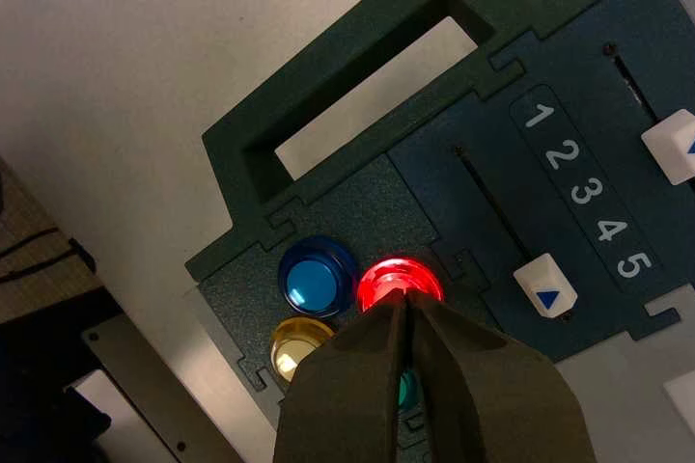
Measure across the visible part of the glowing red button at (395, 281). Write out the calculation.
True size ≈ 2.9 cm
Edge pixels: (357, 287), (435, 276)
Apparent size = √((435 − 357)² + (287 − 276)²) = 79 px
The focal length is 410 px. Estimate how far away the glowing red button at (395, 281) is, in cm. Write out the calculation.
Distance from the camera = focal length × true size ÷ apparent size = 410 × 2.9 ÷ 79 = 15.1 cm
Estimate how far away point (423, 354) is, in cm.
11.2
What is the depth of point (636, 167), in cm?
13.1
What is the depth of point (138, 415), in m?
0.408
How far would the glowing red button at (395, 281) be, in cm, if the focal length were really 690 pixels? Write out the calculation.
Distance from the camera = focal length × true size ÷ apparent size = 690 × 2.9 ÷ 79 = 25.3 cm
